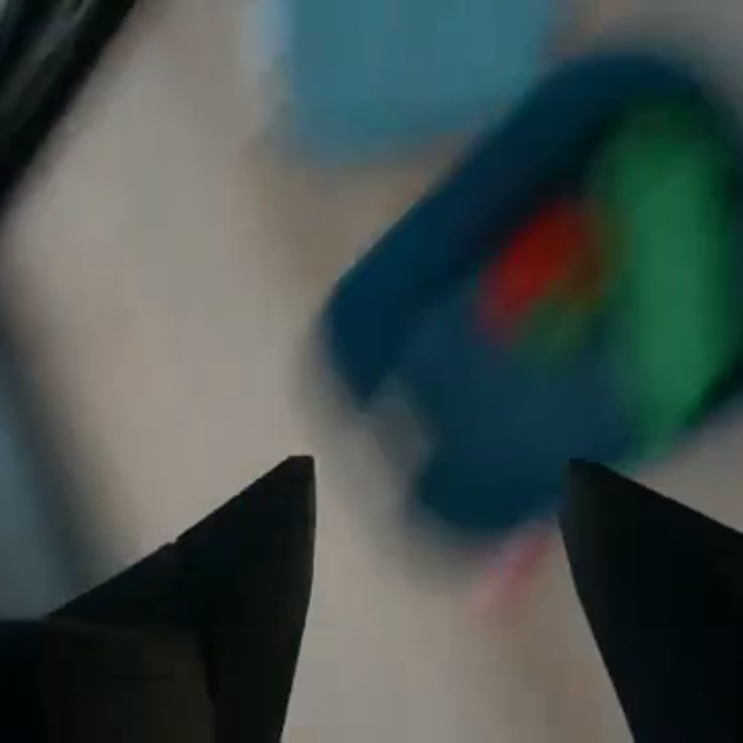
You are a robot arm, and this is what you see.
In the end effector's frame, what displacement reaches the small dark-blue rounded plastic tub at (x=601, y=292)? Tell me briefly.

Move the gripper 6.4 centimeters to the right, 0.6 centimeters up and 12.2 centimeters forward.

